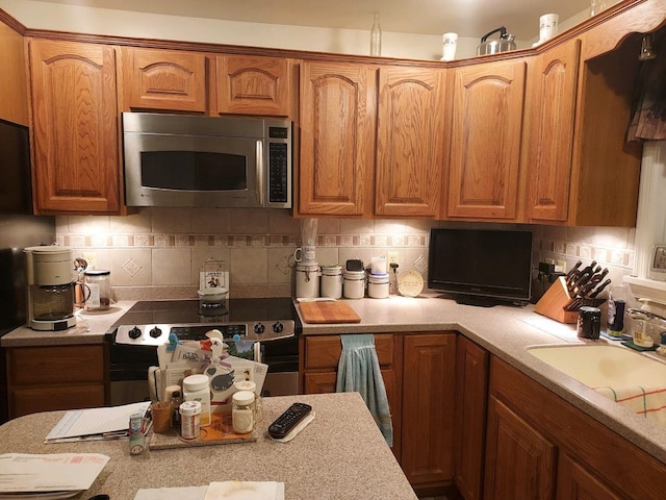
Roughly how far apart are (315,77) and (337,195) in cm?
62

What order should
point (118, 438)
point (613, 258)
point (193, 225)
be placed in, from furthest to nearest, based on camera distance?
point (193, 225) > point (613, 258) > point (118, 438)

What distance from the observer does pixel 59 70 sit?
2.13 meters

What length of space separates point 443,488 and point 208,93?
234 cm

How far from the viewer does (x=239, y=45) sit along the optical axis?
93.3 inches

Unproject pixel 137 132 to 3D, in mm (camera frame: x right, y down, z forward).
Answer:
(-936, -562, 2154)

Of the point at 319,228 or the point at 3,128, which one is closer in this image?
the point at 3,128

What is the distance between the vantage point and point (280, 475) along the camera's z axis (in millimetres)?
963

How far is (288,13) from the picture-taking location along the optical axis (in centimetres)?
244

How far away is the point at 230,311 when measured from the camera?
2400 mm

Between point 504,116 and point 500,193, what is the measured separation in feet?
1.30

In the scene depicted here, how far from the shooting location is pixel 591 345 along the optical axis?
6.11 feet

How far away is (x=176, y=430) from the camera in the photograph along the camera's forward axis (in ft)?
3.63

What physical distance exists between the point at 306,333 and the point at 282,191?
74cm

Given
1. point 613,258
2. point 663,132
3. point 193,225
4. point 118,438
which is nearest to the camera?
point 118,438

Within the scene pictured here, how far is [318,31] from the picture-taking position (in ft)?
8.64

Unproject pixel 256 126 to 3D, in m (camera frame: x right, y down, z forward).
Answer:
(-0.38, -0.62, 2.24)

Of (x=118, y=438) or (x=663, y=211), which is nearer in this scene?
(x=118, y=438)

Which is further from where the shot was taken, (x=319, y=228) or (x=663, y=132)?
(x=319, y=228)

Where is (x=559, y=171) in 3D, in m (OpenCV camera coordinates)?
(1.03, -0.36, 2.05)

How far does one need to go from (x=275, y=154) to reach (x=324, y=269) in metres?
0.73

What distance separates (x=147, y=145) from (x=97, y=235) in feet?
2.27

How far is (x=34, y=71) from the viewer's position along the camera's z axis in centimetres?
211
